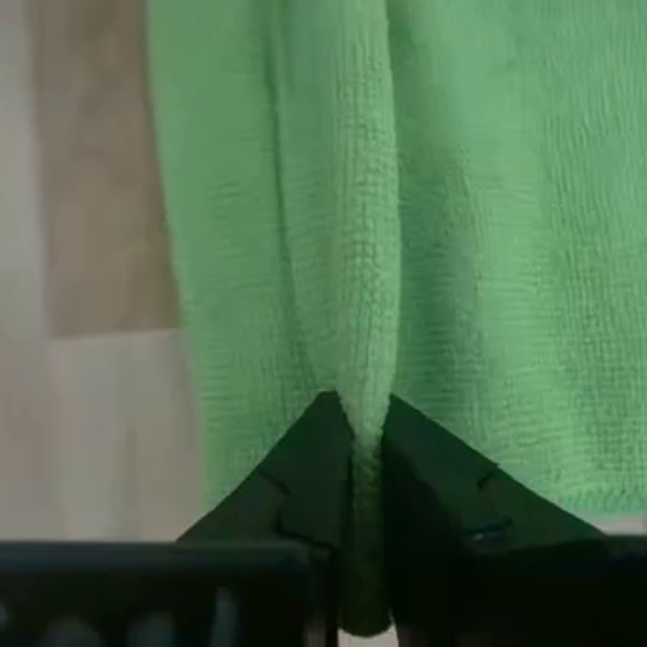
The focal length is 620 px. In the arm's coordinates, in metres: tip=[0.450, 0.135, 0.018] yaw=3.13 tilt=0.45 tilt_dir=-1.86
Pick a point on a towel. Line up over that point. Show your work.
Towel: at (351, 374)
Where the gripper would land: (352, 413)
Offset right in the image: about -0.004 m
Offset up in the image: about 0.008 m
Image right, in the arm's axes = (cos(yaw), sin(yaw)) = (cos(3.13), sin(3.13)) = (-1.000, 0.012)
Image up, in the arm's axes = (-sin(yaw), cos(yaw)) = (-0.012, -1.000)
Move = offset right * image right + offset up * image up = -0.004 * (-1.000, 0.012) + 0.008 * (-0.012, -1.000) = (0.004, -0.008) m
Target = tip + move = (0.450, 0.135) + (0.004, -0.008) = (0.454, 0.127) m
Distance to move = sqrt(0.004^2 + (-0.008)^2) = 0.009 m
Lined up to begin with (within 0.02 m)? 0.009 < 0.02, so yes
